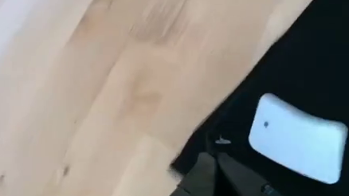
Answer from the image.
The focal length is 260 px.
Fingertips to the tag at 299,138: how far? Reply in plain English. It's 9.3 cm.
